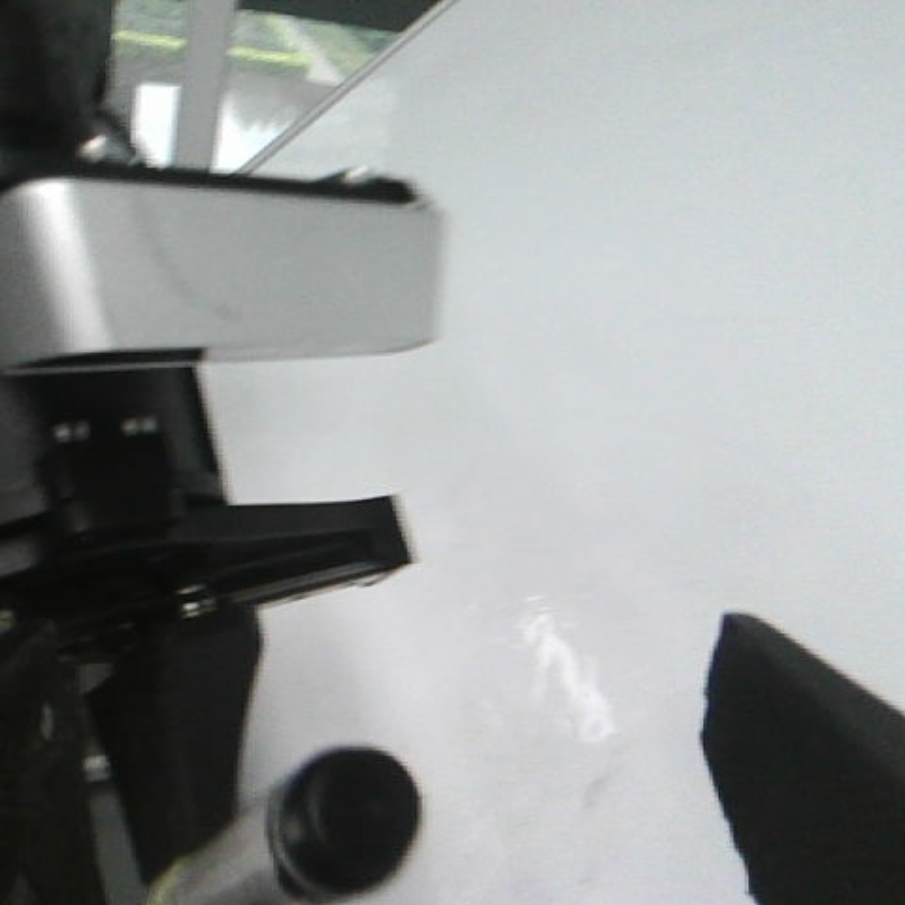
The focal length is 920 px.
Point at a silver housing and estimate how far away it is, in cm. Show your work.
Position in the image: (206, 264)
Opposite edges: (196, 170), (203, 349)
Span in pixels = √((203 - 196)² + (349 - 170)²) = 179 px
Real span ≈ 2.5 cm
Depth = focal length × real span / span in pixels = 920 × 2.5 / 179 = 12.8 cm
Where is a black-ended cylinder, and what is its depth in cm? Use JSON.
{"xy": [340, 821], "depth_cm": 11.2}
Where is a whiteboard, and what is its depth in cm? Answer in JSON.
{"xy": [694, 283], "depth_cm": 43.7}
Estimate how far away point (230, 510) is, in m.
0.184
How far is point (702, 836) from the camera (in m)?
0.308
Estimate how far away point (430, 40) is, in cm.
74.9
